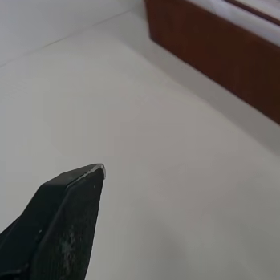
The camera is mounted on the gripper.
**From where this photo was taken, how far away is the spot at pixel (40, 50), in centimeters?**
28.5 centimeters

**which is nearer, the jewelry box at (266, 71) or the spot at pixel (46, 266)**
The spot at pixel (46, 266)

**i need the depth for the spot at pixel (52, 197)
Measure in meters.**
0.073 meters

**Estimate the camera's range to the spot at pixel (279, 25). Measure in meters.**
0.153 meters

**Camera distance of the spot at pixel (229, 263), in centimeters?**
12.7 centimeters

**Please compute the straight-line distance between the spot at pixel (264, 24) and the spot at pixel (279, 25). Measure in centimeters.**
0.8 centimeters

